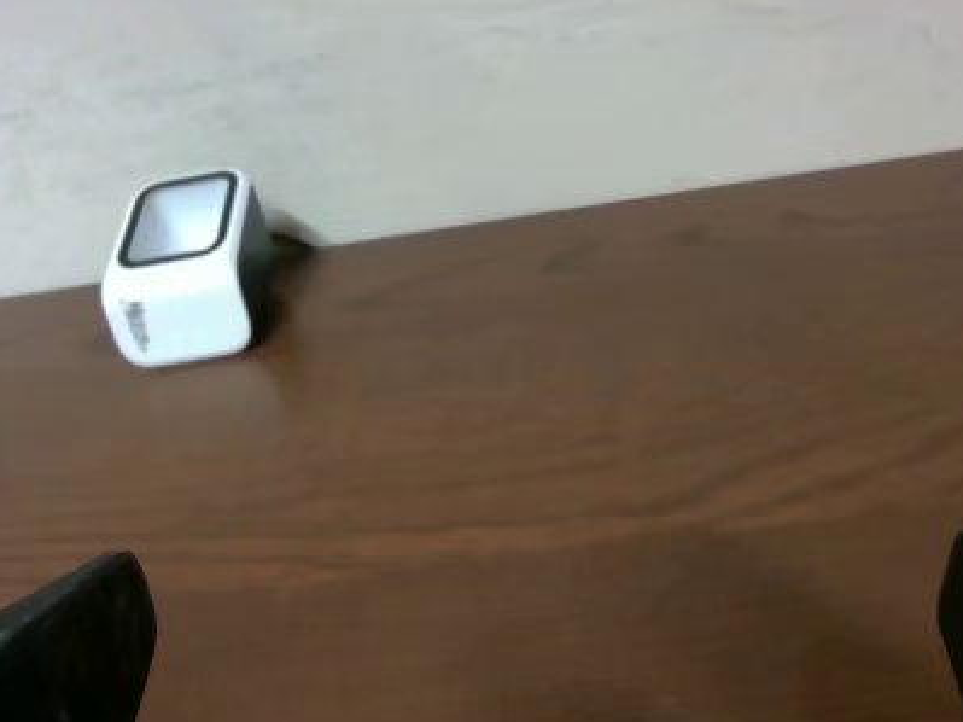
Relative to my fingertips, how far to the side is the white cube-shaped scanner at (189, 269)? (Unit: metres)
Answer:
0.207m to the left
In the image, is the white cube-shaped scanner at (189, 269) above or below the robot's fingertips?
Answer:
Above
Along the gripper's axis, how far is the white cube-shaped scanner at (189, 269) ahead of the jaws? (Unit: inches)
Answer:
Around 14.5in
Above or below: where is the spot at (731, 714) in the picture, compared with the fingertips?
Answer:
Below
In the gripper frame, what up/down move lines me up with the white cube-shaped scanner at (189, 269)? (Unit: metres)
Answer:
0.091m down
